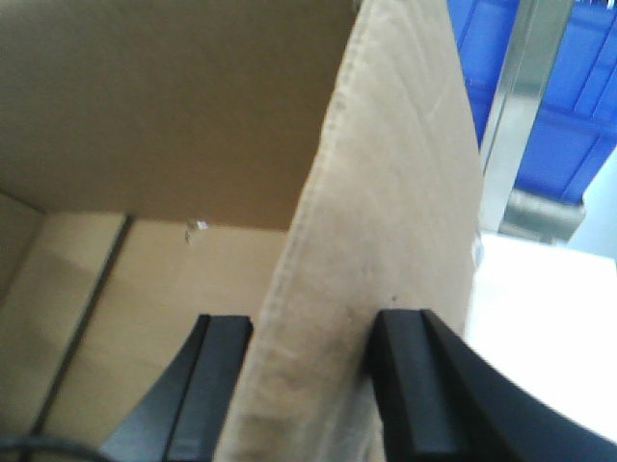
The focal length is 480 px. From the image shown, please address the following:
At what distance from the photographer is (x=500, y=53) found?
0.743 metres

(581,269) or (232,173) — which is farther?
(581,269)

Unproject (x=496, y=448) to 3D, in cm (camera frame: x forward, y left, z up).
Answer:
(6.4, -2.5, -3.1)

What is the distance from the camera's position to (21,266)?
432 mm

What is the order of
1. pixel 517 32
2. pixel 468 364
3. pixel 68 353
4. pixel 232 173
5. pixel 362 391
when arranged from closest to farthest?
pixel 468 364 < pixel 362 391 < pixel 232 173 < pixel 68 353 < pixel 517 32

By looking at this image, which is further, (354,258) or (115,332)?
(115,332)

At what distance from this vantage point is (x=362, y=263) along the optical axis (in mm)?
102

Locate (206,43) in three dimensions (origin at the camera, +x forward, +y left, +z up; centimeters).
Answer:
(19.0, 4.0, 6.8)

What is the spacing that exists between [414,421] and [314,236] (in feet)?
0.113

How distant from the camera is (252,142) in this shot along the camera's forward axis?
0.886ft

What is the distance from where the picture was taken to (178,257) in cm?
38.8

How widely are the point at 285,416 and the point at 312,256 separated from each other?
27 millimetres

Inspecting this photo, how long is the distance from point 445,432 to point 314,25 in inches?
5.23

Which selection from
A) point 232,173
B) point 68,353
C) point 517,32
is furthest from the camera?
point 517,32

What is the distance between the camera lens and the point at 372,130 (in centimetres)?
10.5

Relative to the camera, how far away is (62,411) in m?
0.363

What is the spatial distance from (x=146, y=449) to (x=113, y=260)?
366mm

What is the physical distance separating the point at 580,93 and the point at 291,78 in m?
0.725

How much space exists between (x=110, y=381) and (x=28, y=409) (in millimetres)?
72

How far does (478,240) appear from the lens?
25.1 cm

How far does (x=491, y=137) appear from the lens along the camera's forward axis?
79.0cm

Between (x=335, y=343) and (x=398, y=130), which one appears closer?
(x=335, y=343)

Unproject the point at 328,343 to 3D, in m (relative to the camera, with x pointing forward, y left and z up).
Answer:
(0.091, -0.004, -0.024)
